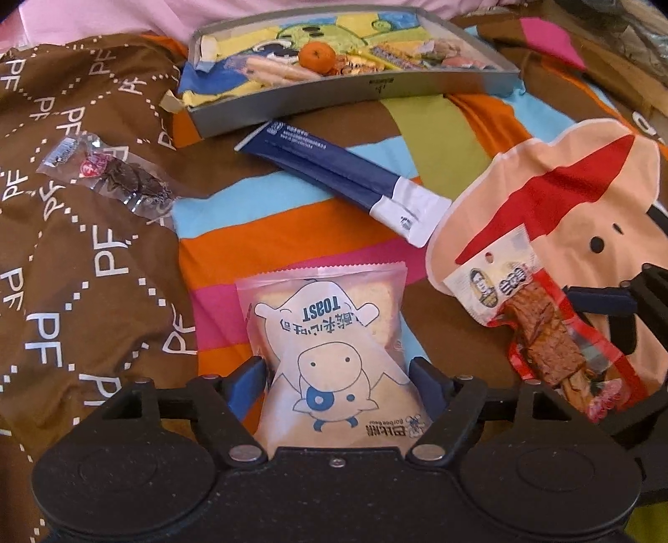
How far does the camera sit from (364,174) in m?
0.202

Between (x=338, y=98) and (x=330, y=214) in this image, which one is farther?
(x=338, y=98)

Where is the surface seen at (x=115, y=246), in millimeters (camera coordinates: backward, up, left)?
(-157, 26, 138)

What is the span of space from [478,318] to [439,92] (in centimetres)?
23.1

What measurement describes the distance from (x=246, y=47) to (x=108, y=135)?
0.776 ft

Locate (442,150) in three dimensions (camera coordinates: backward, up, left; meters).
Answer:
(-0.239, 0.118, -0.090)

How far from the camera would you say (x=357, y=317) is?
0.142 m

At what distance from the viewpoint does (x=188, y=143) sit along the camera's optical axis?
0.245 meters

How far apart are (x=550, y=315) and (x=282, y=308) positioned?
16.0cm

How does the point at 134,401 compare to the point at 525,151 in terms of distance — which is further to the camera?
the point at 525,151

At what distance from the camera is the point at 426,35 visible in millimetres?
336

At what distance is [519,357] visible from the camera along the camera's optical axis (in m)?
0.159

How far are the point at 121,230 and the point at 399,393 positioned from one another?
190 millimetres

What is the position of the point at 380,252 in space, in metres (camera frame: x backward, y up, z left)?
(-0.210, 0.024, -0.029)

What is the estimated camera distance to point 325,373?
126mm

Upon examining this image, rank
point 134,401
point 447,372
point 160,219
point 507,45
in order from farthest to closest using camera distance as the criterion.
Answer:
1. point 507,45
2. point 160,219
3. point 447,372
4. point 134,401

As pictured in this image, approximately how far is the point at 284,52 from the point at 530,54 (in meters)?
0.311

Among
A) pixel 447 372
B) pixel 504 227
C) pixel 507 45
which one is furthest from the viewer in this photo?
pixel 507 45

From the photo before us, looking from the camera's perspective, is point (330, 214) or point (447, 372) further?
point (330, 214)

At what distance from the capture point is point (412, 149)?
0.236 metres

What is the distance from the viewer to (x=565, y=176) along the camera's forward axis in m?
0.224

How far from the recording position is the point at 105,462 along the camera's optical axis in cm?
4.6

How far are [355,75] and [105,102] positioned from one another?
0.222 metres
